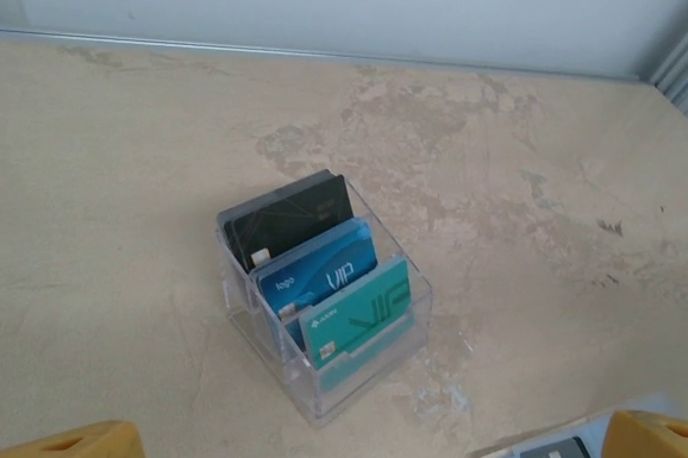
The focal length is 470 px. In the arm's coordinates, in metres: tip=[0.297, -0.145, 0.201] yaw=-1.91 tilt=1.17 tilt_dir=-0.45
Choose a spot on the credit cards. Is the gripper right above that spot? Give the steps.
Credit cards: pixel (327, 275)
Going straight down, the gripper lands: below the image
Offset right in the image ≈ 0.011 m
Offset up in the image ≈ 0.146 m
Image right, in the arm's axes = (cos(yaw), sin(yaw)) = (cos(-1.91), sin(-1.91)) = (-0.333, -0.943)
Image up, in the arm's axes = (-sin(yaw), cos(yaw)) = (0.943, -0.333)
Move = offset right × image right + offset up × image up = 0.011 × (-0.333, -0.943) + 0.146 × (0.943, -0.333) = (0.134, -0.059) m
New position = tip + move = (0.297, -0.145) + (0.134, -0.059) = (0.431, -0.204) m
Distance to move = √(0.134² + (-0.059)²) = 0.146 m
Lined up (within 0.02 m)? 0.146 ≥ 0.02, so no
